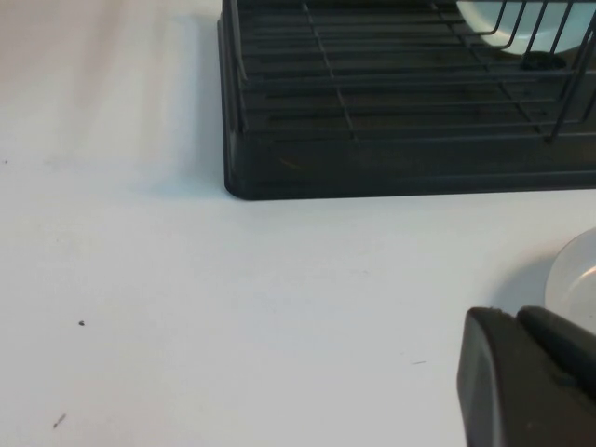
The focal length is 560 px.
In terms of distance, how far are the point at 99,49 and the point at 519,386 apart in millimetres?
521

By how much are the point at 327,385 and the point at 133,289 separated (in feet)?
0.388

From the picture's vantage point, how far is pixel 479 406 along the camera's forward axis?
0.100 meters

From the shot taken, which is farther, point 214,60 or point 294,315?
point 214,60

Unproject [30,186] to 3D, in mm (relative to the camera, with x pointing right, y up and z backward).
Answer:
(-170, 29, -370)

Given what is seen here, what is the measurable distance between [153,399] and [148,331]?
0.040 m

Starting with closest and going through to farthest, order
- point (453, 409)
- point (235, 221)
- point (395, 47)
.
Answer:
1. point (453, 409)
2. point (235, 221)
3. point (395, 47)

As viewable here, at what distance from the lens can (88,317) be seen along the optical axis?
29.2 centimetres

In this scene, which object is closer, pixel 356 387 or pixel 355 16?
pixel 356 387

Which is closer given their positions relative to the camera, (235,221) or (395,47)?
(235,221)

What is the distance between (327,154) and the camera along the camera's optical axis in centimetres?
34.9

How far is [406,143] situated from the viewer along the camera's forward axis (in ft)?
1.151

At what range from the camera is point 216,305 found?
11.73 inches

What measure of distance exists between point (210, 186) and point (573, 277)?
22.2 centimetres

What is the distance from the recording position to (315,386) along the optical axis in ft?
0.855

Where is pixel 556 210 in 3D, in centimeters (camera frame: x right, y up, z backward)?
(16.5, 1.3, -35.5)

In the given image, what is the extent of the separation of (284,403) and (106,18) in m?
0.471

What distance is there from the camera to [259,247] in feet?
1.086

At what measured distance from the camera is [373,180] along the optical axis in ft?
1.184

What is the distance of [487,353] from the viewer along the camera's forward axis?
9.5 cm

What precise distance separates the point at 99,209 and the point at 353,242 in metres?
0.159

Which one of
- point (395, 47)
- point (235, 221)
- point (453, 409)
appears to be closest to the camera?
point (453, 409)

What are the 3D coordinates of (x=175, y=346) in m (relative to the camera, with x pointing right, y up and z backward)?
(-0.057, -0.057, -0.278)
